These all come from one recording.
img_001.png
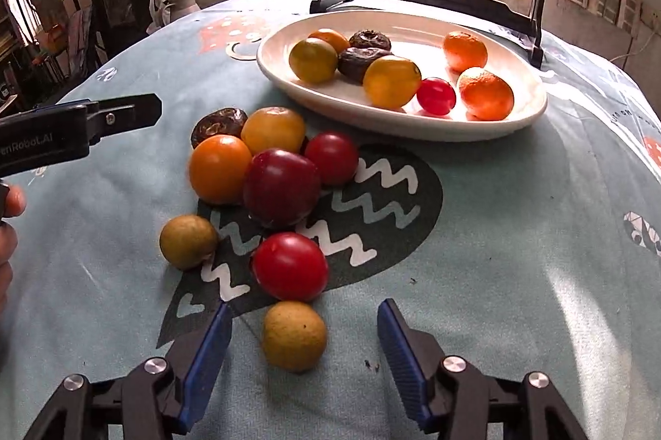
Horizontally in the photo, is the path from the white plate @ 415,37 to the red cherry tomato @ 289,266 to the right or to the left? left
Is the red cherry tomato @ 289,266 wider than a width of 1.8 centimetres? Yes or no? yes
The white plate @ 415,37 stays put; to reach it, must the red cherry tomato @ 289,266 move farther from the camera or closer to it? farther
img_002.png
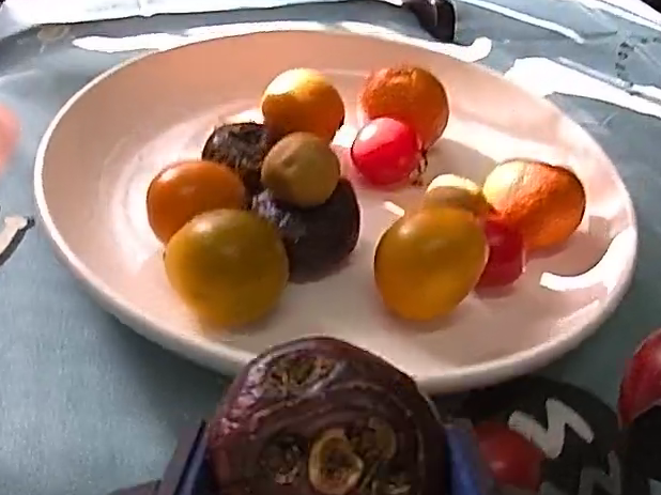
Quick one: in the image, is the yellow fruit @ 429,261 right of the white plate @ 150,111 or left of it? right
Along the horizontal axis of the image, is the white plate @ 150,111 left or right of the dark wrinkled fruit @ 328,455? left
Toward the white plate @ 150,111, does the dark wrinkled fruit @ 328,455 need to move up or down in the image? up
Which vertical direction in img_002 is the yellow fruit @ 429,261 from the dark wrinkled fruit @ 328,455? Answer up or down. up
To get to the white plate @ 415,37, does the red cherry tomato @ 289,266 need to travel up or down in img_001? up
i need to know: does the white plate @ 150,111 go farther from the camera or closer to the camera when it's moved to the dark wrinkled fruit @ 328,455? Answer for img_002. closer
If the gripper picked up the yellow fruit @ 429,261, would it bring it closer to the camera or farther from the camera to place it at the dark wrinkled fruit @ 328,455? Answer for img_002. closer
